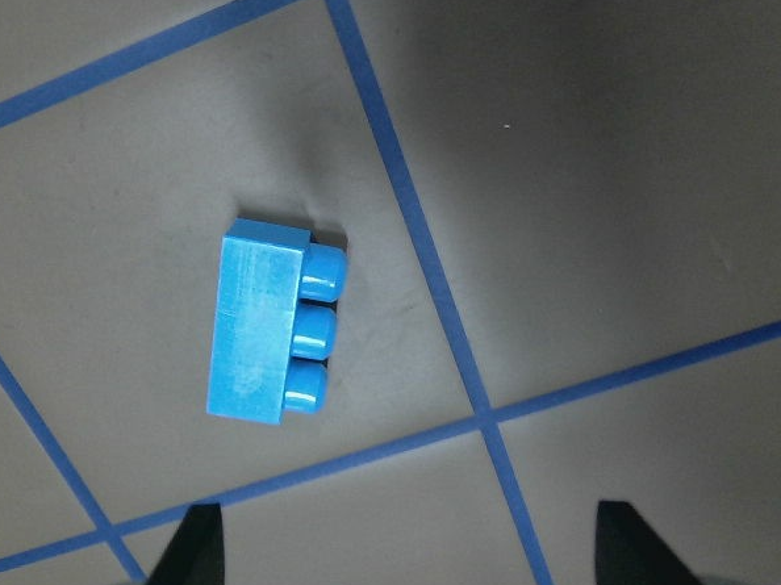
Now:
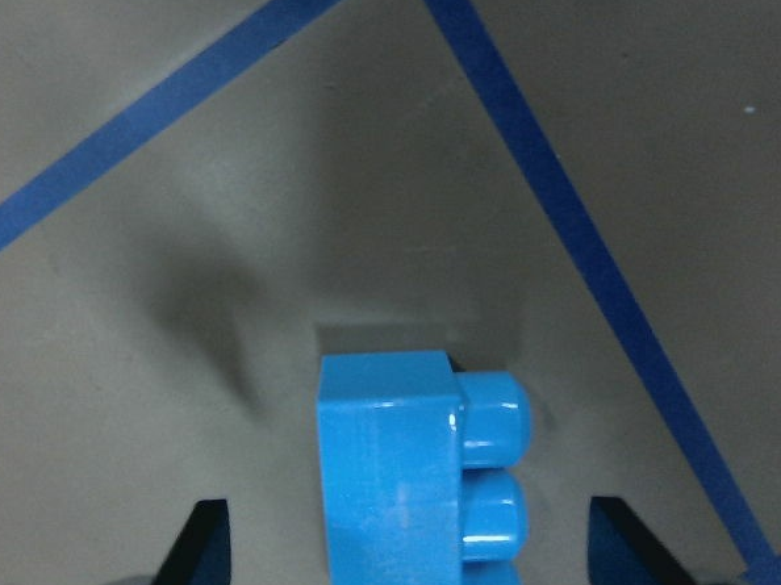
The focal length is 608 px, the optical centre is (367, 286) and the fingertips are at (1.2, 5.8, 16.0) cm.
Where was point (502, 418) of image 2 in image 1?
[329, 270]
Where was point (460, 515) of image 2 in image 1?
[294, 323]
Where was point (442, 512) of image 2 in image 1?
[284, 316]
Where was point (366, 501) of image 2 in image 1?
[241, 300]
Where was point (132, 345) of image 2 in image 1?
[119, 184]
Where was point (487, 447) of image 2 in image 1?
[316, 283]
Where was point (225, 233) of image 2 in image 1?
[191, 127]
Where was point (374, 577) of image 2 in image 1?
[238, 349]
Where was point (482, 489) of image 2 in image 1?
[311, 314]
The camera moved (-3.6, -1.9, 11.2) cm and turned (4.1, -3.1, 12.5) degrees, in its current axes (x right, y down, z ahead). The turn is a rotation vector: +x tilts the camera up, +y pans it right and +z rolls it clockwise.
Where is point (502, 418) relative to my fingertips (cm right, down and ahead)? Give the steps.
Match in image 1: (329, 270)
Lens distortion: small
Corrected for the turn = (329, 270) rotated by (-4.1, 3.1, -12.5) degrees = (364, 318)
Disparity in x = 364 − 502 = -138 px
Pixels from centre = 364 − 367 = -3 px
Depth = (focal length × move right − pixels from centre × move ahead) / disparity = (608 × (-3.6) − (-3) × 11.2) / (-138) = (-2188.8 − (-33.6)) / (-138) = -2155.2 / (-138) = 15.6 cm
Right of the camera = (x − centre x) × depth / focal length = (502 − 367) × 15.6 / 608 = 3.5 cm
Down from the camera = (y − centre y) × depth / focal length = (418 − 286) × 15.6 / 608 = 3.4 cm
Offset = (right, down, depth) − fingertips = (3.5, 3.4, 15.6) − (1.2, 5.8, 16.0) = (2.3, -2.4, -0.4) cm
Between the fingers? no
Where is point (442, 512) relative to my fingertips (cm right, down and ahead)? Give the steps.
Match in image 1: (284, 316)
Lens distortion: small
Corrected for the turn = (284, 316) rotated by (-4.1, 3.1, -12.5) degrees = (330, 373)
Disparity in y = 373 − 512 = -139 px
Pixels from centre = 373 − 286 = 87 px
Depth = (focal length × move down − pixels from centre × move ahead) / disparity = (608 × (-1.9) − 87 × 11.2) / (-139) = (-1155.2 − 974.4) / (-139) = -2129.6 / (-139) = 15.3 cm
Right of the camera = (x − centre x) × depth / focal length = (442 − 367) × 15.3 / 608 = 1.9 cm
Down from the camera = (y − centre y) × depth / focal length = (512 − 286) × 15.3 / 608 = 5.7 cm
Offset = (right, down, depth) − fingertips = (1.9, 5.7, 15.3) − (1.2, 5.8, 16.0) = (0.7, -0.1, -0.7) cm
Between the fingers? yes
